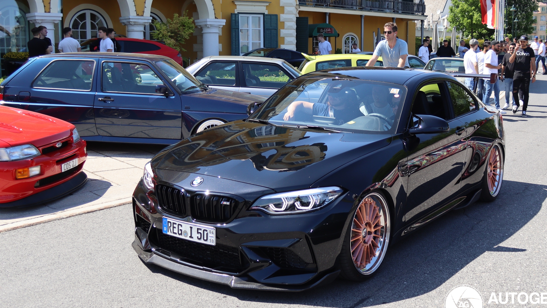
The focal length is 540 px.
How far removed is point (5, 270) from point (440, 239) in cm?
365

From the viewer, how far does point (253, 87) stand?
9885 mm

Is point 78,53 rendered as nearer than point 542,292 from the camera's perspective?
No

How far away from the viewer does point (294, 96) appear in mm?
5144

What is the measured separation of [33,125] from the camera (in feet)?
19.8

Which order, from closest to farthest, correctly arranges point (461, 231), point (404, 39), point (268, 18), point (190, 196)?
point (190, 196) → point (461, 231) → point (268, 18) → point (404, 39)

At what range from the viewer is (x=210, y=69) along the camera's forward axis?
32.8 ft

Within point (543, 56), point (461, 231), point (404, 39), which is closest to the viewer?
point (461, 231)

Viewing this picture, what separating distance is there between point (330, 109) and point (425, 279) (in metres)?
1.66

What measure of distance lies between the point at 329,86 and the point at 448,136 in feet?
3.90

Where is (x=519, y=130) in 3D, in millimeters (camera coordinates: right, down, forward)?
(5247, -503, 11446)

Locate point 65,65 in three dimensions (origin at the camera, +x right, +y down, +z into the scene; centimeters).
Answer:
(-320, -136, 836)

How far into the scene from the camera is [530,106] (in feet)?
52.0

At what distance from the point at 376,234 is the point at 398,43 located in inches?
239

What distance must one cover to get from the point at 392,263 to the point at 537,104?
1404 centimetres

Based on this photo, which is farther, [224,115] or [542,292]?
[224,115]

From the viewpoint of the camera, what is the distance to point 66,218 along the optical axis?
5.48m

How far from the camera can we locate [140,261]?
4343 mm

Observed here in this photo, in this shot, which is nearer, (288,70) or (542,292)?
(542,292)

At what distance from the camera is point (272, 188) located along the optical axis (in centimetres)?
351

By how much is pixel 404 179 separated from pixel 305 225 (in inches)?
47.4

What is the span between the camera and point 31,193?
5621 mm

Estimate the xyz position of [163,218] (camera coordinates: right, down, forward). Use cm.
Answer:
(-78, 45, 382)
